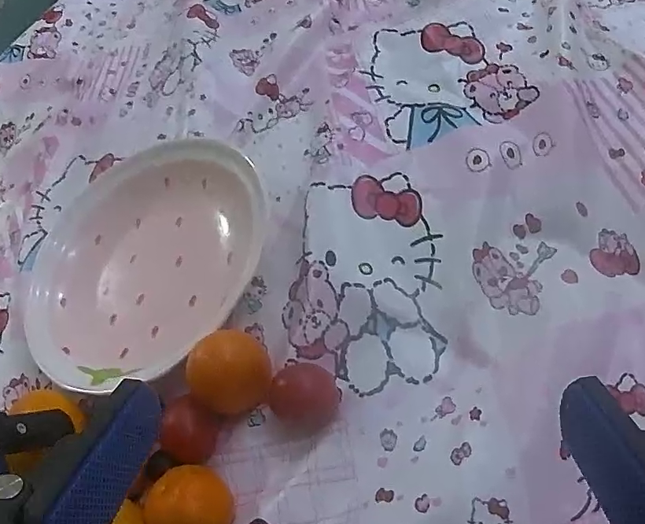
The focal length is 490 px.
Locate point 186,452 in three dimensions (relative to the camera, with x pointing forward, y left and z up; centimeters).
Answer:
(22.0, 6.8, -9.4)

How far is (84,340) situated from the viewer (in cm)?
29.7

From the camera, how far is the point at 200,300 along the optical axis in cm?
29.3

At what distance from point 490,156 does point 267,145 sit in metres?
0.17

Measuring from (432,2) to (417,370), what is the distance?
12.71 inches

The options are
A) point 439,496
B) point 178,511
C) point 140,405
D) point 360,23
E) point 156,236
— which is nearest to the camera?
point 140,405

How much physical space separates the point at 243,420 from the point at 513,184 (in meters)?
0.20

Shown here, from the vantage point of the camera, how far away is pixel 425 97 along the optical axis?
322 millimetres

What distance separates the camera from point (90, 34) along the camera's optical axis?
0.54 meters

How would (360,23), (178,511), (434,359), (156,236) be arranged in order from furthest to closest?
(360,23) → (156,236) → (434,359) → (178,511)

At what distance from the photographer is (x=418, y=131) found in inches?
12.00

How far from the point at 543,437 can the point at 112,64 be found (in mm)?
557

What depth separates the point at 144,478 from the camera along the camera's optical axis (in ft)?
0.74

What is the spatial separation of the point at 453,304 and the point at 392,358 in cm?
4.1

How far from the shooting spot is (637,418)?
0.17m

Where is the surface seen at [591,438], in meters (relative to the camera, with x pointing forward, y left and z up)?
(0.085, -0.055, -0.038)

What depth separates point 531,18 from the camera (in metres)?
0.33

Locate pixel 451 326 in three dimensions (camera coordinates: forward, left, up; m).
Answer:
(0.231, -0.063, -0.032)

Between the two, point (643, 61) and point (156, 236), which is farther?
point (156, 236)

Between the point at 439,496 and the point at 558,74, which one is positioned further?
the point at 558,74

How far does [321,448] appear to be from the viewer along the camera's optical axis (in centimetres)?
21.3

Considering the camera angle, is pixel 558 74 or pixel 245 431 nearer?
pixel 245 431

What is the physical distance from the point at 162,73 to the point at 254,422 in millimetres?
378
